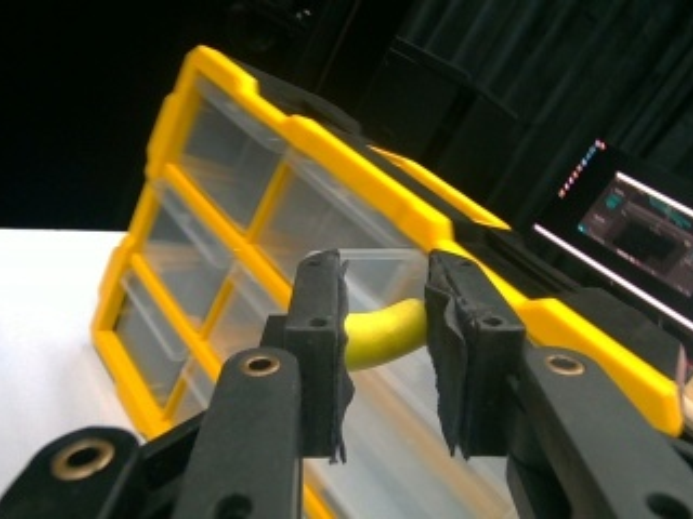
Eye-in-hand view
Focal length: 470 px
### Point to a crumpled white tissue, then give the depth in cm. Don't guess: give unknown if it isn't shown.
unknown

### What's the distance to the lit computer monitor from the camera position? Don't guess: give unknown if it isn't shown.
136 centimeters

